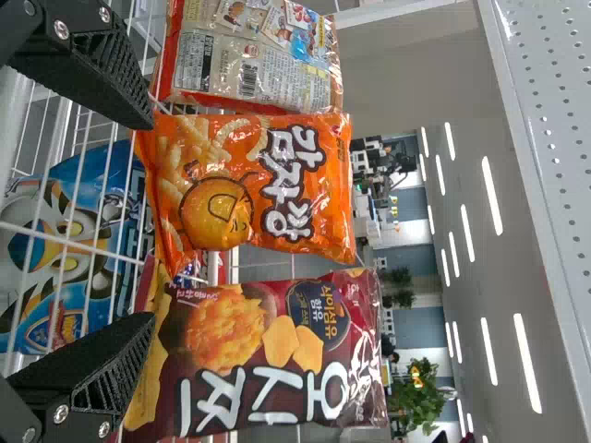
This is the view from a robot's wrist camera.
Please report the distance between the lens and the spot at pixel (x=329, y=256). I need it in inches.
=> 15.4
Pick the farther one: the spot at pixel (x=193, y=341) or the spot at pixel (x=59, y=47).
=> spot at pixel (x=193, y=341)
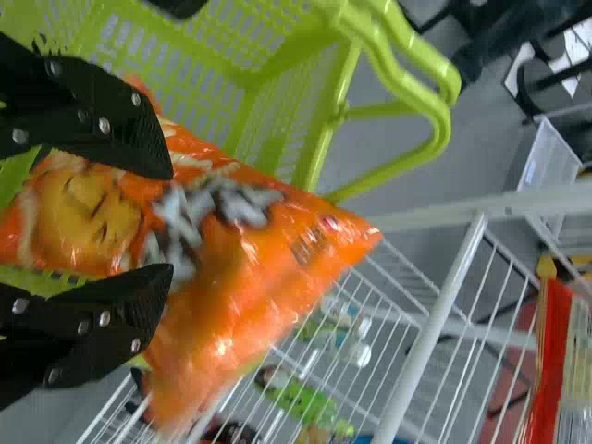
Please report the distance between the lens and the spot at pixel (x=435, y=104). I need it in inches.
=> 6.5
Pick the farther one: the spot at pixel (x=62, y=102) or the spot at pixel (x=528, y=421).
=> spot at pixel (x=528, y=421)
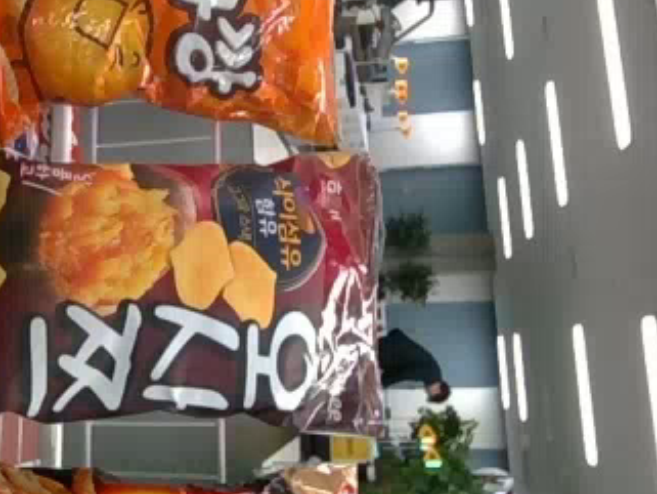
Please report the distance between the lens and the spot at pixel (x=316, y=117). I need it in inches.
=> 17.9
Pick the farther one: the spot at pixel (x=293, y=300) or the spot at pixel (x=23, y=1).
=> spot at pixel (x=293, y=300)
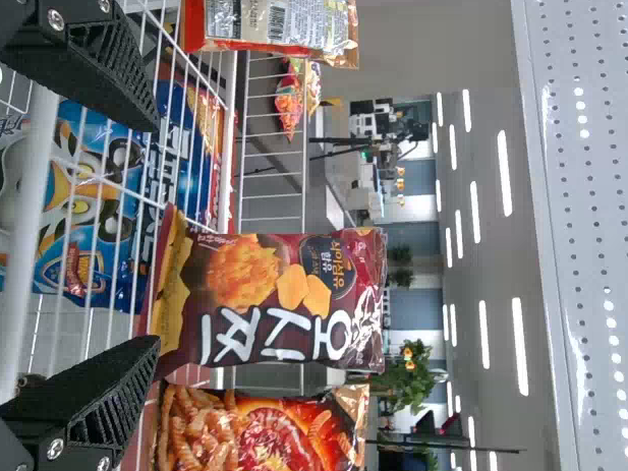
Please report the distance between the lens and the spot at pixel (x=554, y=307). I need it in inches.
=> 14.1
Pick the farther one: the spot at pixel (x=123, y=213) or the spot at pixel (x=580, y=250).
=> spot at pixel (x=123, y=213)
